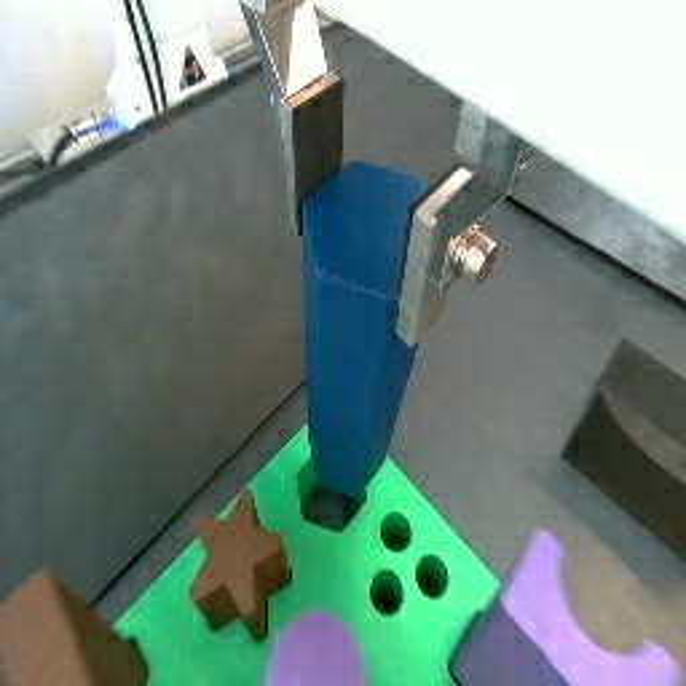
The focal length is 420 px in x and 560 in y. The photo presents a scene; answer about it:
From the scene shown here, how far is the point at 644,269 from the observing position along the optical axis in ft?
1.550

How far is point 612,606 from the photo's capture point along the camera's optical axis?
312 mm

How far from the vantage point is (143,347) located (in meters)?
0.330

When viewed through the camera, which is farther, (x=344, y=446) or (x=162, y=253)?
(x=162, y=253)

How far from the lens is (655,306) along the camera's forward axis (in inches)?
18.28

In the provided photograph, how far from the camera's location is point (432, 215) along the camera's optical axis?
0.355ft

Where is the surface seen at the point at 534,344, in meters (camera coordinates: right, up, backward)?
(0.210, 0.001, -0.438)

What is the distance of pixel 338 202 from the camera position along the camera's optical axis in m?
0.158

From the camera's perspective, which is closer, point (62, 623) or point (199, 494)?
point (62, 623)

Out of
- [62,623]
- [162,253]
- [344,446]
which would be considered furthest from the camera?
[162,253]

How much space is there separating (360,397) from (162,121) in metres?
0.276

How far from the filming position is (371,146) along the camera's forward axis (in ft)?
1.488

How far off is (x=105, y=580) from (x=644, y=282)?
0.592 m

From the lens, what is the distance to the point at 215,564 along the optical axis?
230mm

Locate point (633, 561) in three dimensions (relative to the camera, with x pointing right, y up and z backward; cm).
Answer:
(23.6, -12.8, -32.8)

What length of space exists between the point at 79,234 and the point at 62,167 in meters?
0.042

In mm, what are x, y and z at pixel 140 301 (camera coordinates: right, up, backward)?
(-153, 26, -330)

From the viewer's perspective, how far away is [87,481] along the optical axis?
30.7cm

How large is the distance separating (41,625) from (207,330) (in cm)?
21.3

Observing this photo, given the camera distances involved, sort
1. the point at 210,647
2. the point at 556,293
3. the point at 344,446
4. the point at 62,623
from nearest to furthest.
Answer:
the point at 62,623 < the point at 344,446 < the point at 210,647 < the point at 556,293

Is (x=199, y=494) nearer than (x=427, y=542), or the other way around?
(x=427, y=542)

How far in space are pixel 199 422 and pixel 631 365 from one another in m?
0.395

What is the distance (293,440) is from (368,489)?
6.4 centimetres
